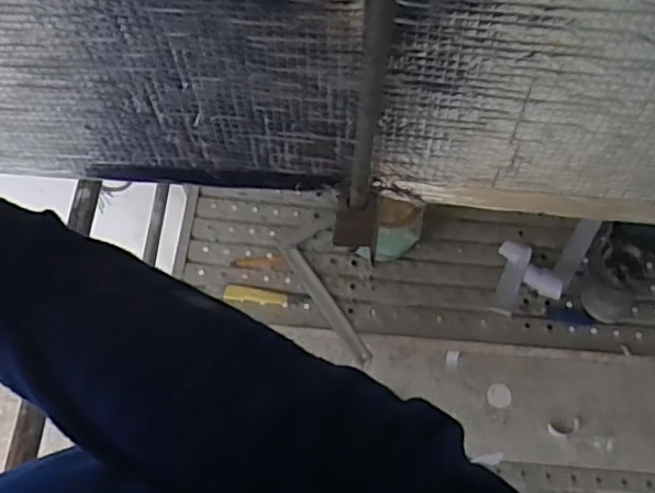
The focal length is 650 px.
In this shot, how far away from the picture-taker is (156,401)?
0.855 ft

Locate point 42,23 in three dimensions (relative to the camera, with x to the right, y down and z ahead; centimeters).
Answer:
(-12.9, -10.0, 29.4)

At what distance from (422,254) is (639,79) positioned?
3.986 feet

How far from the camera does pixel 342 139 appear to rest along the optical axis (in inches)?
13.91

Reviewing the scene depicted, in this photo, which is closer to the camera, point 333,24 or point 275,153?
point 333,24

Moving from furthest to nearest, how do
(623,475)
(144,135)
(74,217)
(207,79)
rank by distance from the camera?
(623,475) > (74,217) > (144,135) > (207,79)

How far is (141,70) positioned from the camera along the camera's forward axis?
0.321 metres

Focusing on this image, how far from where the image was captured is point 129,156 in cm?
38.3

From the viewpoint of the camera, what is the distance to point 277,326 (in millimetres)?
1464

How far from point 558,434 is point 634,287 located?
1.274m

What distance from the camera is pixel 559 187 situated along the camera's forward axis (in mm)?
367

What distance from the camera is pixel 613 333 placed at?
55.25 inches

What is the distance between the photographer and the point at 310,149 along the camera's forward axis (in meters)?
0.363

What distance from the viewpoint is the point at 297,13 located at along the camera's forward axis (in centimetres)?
28.2

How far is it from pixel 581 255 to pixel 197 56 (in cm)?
131.2

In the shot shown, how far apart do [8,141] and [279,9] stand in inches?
7.66

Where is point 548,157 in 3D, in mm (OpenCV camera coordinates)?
(116, -46, 342)

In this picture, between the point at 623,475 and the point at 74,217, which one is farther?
the point at 623,475

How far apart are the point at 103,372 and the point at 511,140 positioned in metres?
0.224

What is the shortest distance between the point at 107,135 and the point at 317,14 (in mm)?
152

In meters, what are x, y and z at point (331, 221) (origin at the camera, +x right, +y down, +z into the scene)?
(0.009, -0.058, 1.524)

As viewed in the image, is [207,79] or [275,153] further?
[275,153]

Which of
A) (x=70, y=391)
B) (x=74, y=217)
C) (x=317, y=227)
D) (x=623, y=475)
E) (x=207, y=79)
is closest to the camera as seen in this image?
(x=70, y=391)
